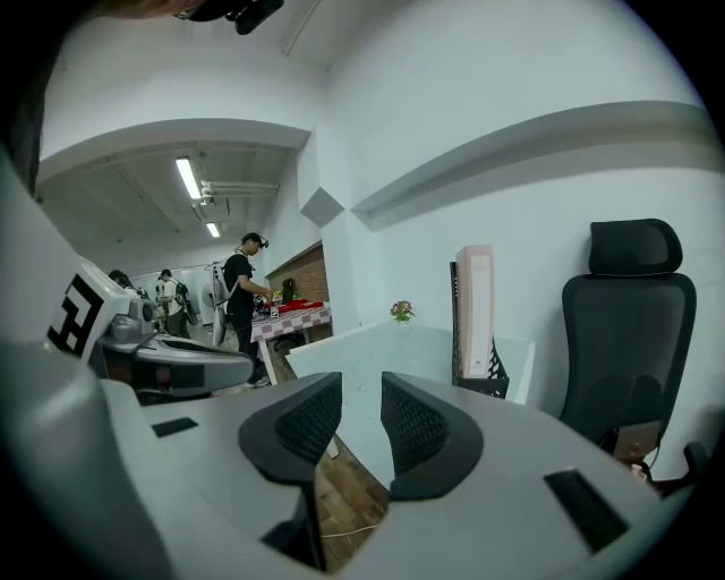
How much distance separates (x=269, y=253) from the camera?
3977 millimetres

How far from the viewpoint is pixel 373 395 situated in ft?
1.289

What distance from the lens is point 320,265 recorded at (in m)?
1.944

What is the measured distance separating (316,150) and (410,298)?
1.118m

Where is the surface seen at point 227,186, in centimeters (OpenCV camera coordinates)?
(-242.7, -184.0, 233.0)

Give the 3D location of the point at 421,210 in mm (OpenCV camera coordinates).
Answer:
(305, -396, 795)

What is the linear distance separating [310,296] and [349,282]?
4.567ft

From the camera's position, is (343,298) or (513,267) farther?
(343,298)

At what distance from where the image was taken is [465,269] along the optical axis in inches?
8.68

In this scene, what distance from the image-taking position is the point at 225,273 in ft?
4.629

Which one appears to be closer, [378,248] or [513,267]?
[513,267]

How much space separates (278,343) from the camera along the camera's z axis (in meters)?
2.738

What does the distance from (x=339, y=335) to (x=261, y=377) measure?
1.459 metres

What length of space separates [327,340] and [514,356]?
783 millimetres

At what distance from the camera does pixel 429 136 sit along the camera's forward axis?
1.703 feet

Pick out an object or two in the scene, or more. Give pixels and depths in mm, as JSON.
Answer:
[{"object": "folder", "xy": [475, 306], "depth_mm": 211}]

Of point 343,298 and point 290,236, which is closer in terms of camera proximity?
point 343,298

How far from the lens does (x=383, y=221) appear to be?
1.021m
